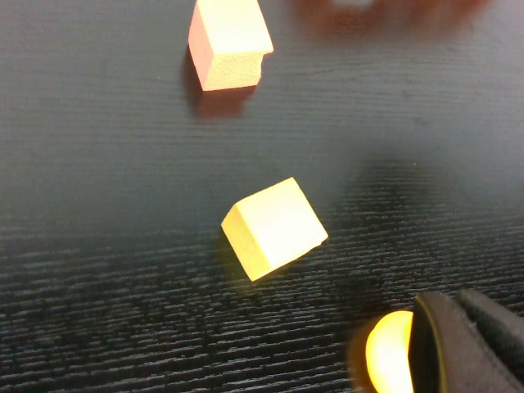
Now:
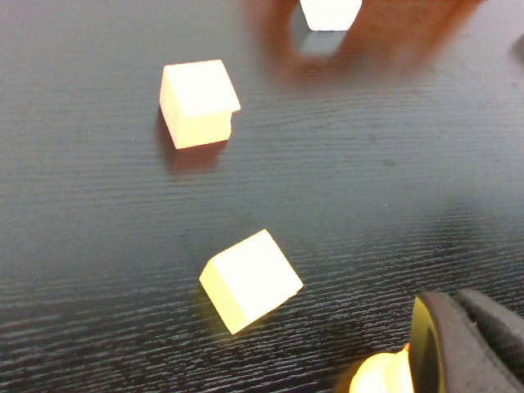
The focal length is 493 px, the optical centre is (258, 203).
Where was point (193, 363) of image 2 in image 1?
[212, 306]
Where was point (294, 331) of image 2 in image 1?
[313, 283]
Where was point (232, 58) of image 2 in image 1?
[264, 2]
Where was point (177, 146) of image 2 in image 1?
[204, 88]
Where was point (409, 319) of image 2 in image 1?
[430, 280]
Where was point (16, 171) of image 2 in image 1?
[40, 102]
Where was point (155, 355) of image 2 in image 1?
[175, 296]
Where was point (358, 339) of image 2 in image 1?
[377, 296]
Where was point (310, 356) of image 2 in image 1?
[328, 309]
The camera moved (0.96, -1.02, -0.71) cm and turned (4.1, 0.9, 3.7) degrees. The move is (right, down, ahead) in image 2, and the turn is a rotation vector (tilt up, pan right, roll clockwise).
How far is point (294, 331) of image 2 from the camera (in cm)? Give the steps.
Match in image 1: (313, 283)
Lens distortion: small
Without the rotation = (313, 283) rotated by (-4.1, -0.9, -3.7) degrees = (312, 316)
Disparity in x = 312 - 294 = 18 px
Pixels from centre = 312 - 258 = 54 px
Depth = (focal length × move right - pixels from centre × move ahead) / disparity = (493 × 0.96 - 54 × (-0.71)) / 18 = (473.28 - (-38.34)) / 18 = 511.62 / 18 = 28.4 cm
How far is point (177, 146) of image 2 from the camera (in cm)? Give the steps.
Match in image 1: (204, 88)
Lens distortion: small
Without the rotation = (204, 88) rotated by (-4.1, -0.9, -3.7) degrees = (191, 128)
Disparity in y = 128 - 146 = -18 px
Pixels from centre = 128 - 203 = -75 px
Depth = (focal length × move down - pixels from centre × move ahead) / disparity = (493 × (-1.02) - (-75) × (-0.71)) / (-18) = (-502.86 - 53.25) / (-18) = -556.11 / (-18) = 30.9 cm
